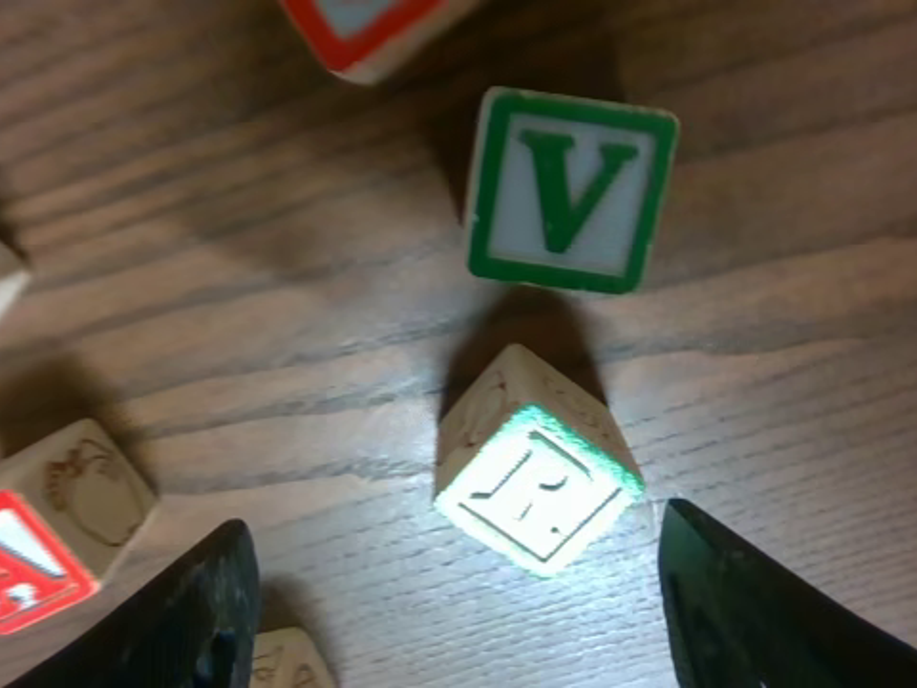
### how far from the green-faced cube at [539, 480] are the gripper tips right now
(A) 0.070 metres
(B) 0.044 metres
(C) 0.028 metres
(C)

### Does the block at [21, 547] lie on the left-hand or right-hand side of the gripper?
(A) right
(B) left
(B)

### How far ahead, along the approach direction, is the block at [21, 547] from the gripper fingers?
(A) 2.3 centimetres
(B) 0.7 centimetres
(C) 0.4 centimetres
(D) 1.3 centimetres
(A)

